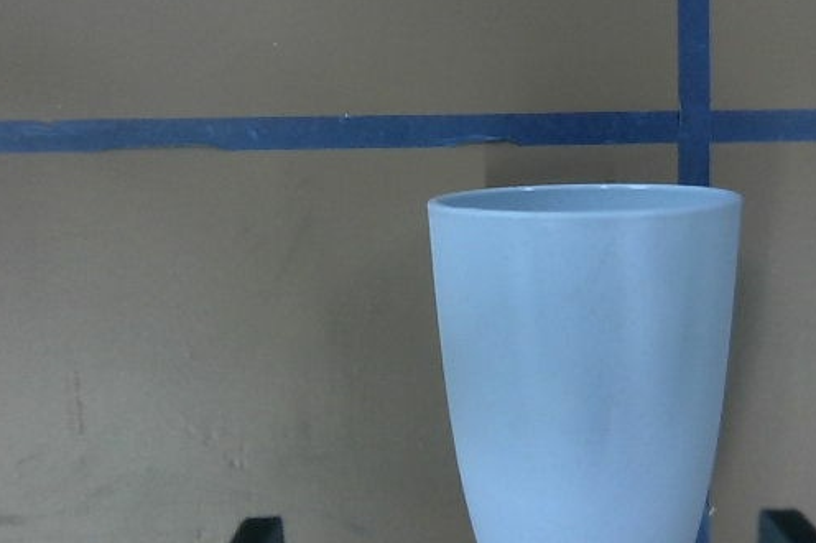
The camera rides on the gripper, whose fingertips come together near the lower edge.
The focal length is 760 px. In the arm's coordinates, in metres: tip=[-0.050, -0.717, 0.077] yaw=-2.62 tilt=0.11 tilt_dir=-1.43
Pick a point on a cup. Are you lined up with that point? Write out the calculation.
Cup: at (584, 402)
Where the gripper would land: (505, 493)
Offset right in the picture: about 0.018 m
Offset up in the picture: about 0.023 m
Picture right, in the arm's axes = (cos(yaw), sin(yaw)) = (cos(-2.62), sin(-2.62)) = (-0.867, -0.498)
Picture up, in the arm's axes = (-sin(yaw), cos(yaw)) = (0.498, -0.867)
Move = offset right * picture right + offset up * picture up = 0.018 * (-0.867, -0.498) + 0.023 * (0.498, -0.867) = (-0.004, -0.029) m
Target = tip + move = (-0.050, -0.717) + (-0.004, -0.029) = (-0.054, -0.746) m
Distance to move = sqrt((-0.004)^2 + (-0.029)^2) = 0.029 m
Lined up (within 0.02 m)? 0.029 >= 0.02, so no
